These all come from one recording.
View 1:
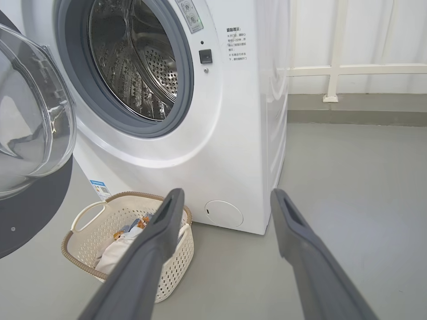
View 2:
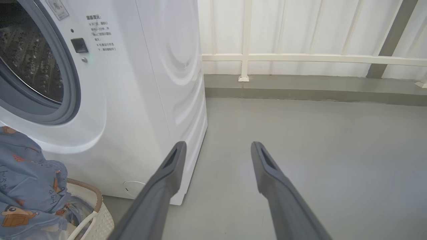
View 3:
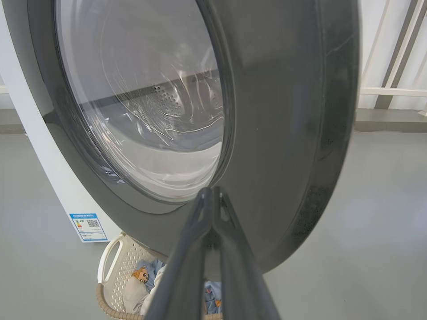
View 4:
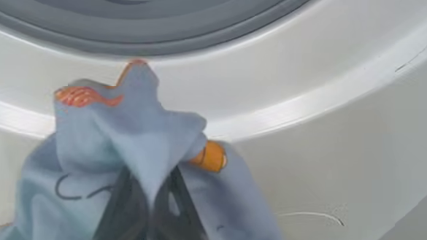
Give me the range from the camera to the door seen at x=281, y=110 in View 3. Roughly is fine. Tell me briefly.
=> Looks like 12 cm.
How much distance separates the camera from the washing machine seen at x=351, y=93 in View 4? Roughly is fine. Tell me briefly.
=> Roughly 26 cm from the viewpoint.
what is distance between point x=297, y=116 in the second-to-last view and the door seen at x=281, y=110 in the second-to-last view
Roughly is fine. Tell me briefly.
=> Best guess: 1 cm.
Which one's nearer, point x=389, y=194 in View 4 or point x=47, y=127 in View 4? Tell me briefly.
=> Point x=47, y=127 in View 4 is the nearer one.
